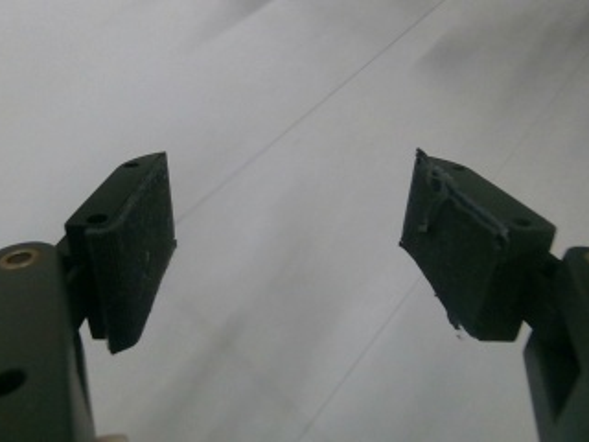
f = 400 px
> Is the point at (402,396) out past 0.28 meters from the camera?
No
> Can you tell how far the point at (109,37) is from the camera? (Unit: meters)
About 0.226 meters
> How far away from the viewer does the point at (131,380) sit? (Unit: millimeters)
About 138 millimeters
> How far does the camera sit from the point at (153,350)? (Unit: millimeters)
About 143 millimeters
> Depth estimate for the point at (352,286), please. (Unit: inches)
About 6.5 inches
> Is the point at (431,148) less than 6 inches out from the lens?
No
